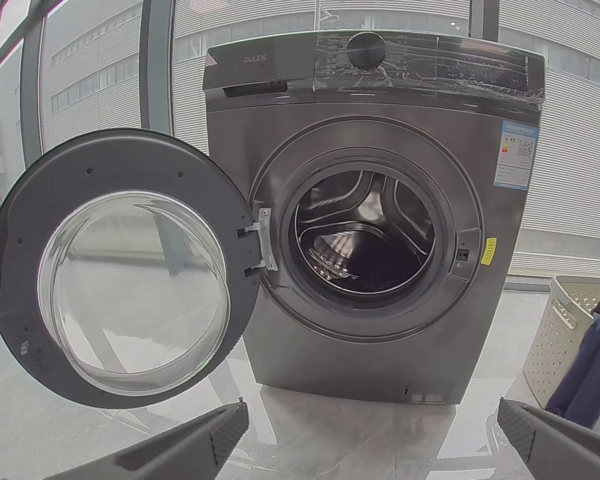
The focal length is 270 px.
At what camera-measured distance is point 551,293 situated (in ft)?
1.670

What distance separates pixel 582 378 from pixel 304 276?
0.681 meters

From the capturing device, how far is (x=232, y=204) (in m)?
0.456

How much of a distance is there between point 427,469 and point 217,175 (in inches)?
29.04

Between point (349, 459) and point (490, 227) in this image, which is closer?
point (490, 227)

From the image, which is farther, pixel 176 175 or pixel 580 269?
pixel 580 269

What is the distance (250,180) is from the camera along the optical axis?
503 millimetres

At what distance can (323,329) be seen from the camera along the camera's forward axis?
22.67 inches

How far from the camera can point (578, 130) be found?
0.778 meters

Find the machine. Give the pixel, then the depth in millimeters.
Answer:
(368, 216), 695 millimeters

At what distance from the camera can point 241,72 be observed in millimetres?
425

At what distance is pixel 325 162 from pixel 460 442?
715mm

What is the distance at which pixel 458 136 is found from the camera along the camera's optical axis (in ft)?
1.174

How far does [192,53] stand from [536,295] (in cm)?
212.3

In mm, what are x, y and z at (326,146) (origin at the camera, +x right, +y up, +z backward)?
(40, 156, -441)

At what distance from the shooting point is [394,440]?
0.516m

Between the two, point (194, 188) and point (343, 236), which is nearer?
point (194, 188)

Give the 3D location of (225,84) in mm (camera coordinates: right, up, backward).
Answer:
(-137, 265, -438)
